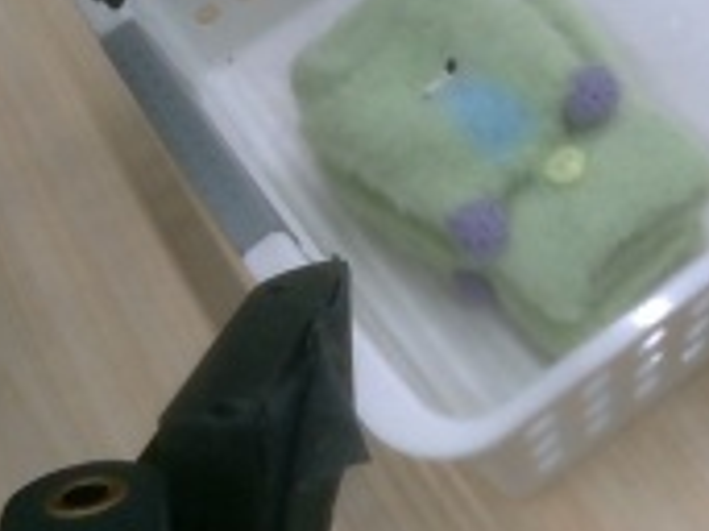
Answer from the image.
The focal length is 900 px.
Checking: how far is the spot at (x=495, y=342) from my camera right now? 25.3 centimeters.
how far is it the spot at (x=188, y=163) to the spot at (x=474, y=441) 9.3 centimeters.
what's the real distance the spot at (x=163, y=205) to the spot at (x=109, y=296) 3.5 centimeters.
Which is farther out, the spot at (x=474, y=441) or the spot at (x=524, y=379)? The spot at (x=524, y=379).
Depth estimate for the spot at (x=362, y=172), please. 24.4 centimeters.
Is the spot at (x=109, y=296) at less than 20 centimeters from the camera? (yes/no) No.
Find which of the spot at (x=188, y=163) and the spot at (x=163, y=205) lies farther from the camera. The spot at (x=163, y=205).
